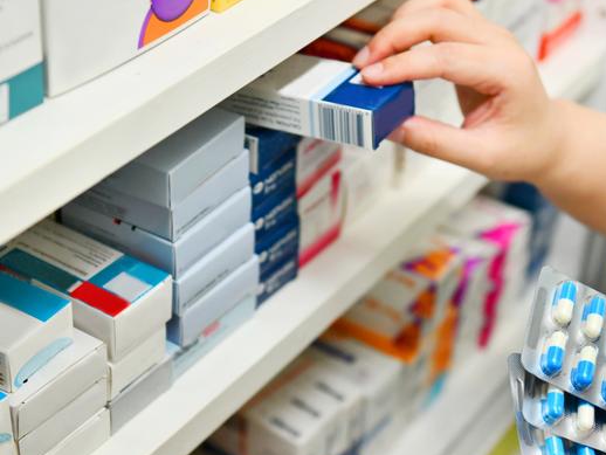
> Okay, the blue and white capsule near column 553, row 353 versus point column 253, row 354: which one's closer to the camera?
Looks like the blue and white capsule near column 553, row 353.
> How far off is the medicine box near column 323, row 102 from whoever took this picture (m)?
It's about 0.75 m away.
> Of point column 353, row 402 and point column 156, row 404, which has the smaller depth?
Point column 156, row 404 is closer to the camera.
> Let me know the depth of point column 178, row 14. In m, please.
Roughly 0.69 m from the viewpoint.
